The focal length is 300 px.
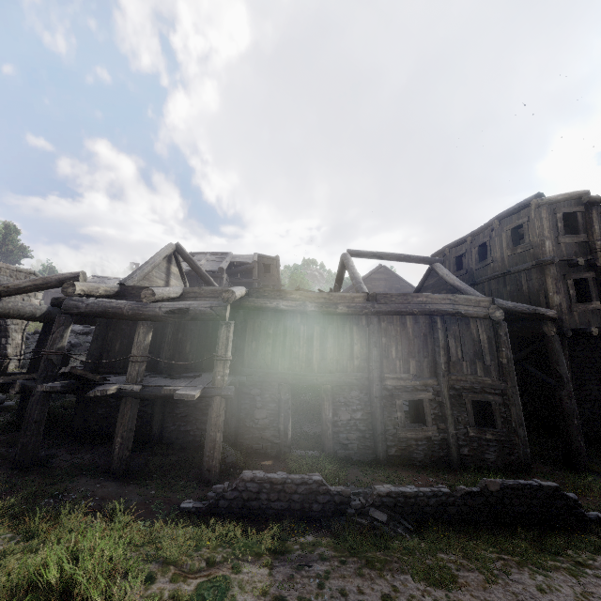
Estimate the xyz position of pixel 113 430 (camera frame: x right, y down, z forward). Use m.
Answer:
(-6.11, 4.24, 9.80)

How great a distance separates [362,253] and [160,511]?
13638 millimetres

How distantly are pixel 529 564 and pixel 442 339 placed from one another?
6.44m

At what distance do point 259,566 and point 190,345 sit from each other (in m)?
7.02

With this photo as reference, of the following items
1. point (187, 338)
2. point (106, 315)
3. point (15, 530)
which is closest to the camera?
point (15, 530)

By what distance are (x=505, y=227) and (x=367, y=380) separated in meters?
10.4

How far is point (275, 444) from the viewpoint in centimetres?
995

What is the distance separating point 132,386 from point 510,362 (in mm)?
12173

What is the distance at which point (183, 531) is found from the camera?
18.4 feet

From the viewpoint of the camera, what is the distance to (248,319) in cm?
1068

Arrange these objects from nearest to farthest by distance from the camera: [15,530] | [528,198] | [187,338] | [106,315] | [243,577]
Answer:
[243,577] → [15,530] → [106,315] → [187,338] → [528,198]

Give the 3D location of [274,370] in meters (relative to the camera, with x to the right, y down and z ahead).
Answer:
(-0.89, 2.41, 10.37)

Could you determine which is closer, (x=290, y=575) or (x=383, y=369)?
(x=290, y=575)

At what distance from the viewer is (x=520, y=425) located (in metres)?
10.4

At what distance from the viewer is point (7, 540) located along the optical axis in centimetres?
477

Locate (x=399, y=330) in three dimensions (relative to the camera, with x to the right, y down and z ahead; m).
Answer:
(3.59, 1.07, 10.89)

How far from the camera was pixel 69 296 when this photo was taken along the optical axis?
8406 mm

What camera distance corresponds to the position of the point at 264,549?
525 centimetres

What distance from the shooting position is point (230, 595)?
167 inches

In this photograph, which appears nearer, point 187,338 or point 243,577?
point 243,577

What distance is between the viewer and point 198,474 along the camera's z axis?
8.09 m

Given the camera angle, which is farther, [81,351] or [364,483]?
[81,351]

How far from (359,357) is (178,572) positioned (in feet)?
24.7
